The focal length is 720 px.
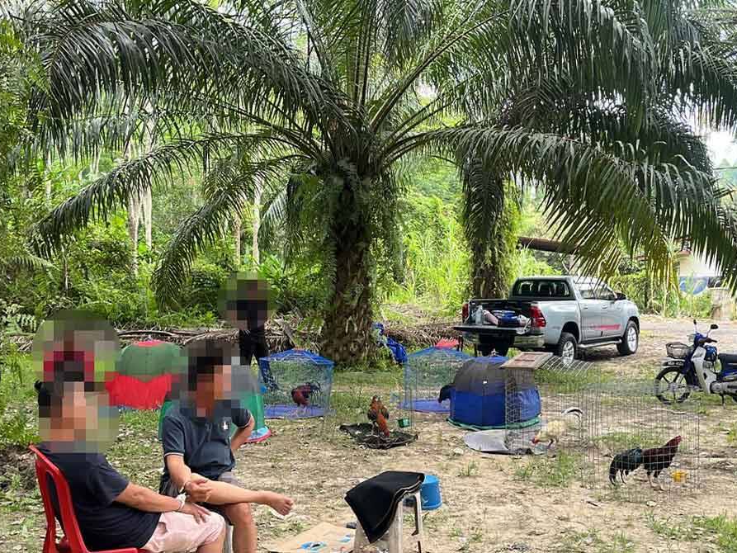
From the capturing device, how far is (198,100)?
8.93 metres

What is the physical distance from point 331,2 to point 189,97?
2.00 meters

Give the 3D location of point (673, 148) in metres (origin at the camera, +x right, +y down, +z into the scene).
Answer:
(4.29, -1.80, 10.05)

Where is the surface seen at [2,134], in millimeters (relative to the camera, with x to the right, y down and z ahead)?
(-2653, -1027, 5272)

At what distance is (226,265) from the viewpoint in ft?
64.4

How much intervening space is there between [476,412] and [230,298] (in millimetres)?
3019

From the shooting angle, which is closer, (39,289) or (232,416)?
(232,416)

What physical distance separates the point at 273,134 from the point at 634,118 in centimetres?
494

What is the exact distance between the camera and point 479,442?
693 cm

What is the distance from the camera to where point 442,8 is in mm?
9197

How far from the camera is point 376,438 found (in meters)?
6.93

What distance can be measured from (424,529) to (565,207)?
4.23 m

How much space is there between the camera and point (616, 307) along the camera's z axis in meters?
14.0

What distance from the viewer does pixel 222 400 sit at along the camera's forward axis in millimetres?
3406

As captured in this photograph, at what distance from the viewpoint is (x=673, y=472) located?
5.85m

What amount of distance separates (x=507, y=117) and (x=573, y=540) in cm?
644

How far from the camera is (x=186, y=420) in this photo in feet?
11.3

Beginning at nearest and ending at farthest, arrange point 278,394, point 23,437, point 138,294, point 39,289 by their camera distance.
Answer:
point 23,437 → point 39,289 → point 278,394 → point 138,294

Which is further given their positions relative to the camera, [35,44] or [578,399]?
[578,399]

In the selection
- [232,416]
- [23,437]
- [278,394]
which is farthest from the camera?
[278,394]

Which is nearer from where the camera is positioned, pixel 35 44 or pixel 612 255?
pixel 35 44

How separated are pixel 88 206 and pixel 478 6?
18.3 feet

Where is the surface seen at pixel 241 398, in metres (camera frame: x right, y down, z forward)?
(-0.63, 0.60, 3.57)
